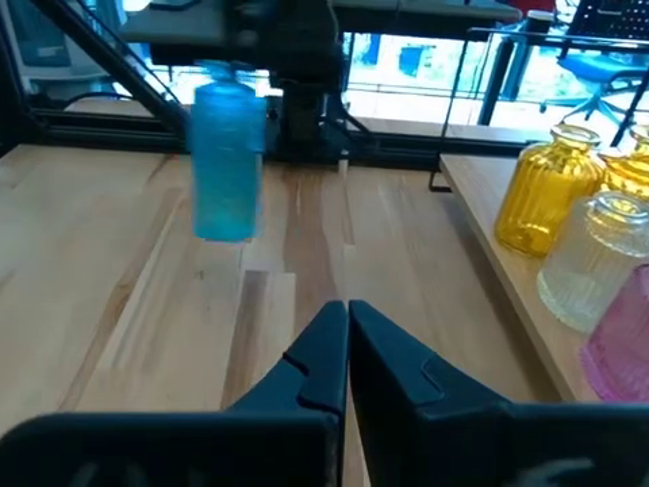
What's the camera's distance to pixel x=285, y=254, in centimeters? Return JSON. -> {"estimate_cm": 40.9}
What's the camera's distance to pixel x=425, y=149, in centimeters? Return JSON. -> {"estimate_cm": 61.0}
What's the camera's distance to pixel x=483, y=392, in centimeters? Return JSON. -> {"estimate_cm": 6.2}
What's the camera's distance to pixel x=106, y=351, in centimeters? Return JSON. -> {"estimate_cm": 30.0}
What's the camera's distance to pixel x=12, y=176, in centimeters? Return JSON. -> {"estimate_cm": 47.5}
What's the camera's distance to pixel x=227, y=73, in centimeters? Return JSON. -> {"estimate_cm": 31.3}
